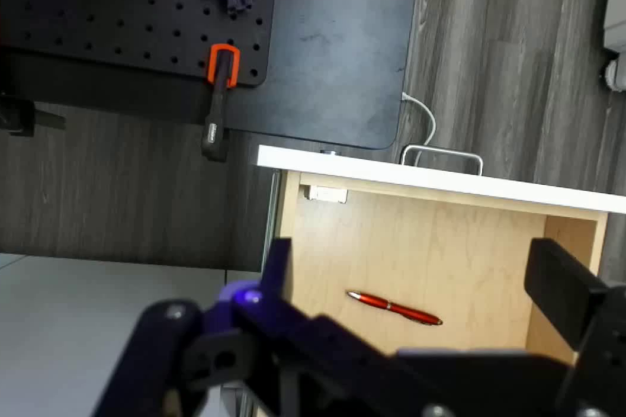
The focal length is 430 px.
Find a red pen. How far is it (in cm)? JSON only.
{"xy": [394, 308], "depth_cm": 52.8}
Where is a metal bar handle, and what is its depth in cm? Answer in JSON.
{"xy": [441, 150], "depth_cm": 126.1}
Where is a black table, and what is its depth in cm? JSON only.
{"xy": [334, 67], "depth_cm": 46.5}
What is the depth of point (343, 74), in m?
0.47
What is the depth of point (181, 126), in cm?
111.6
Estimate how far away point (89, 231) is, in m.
1.10
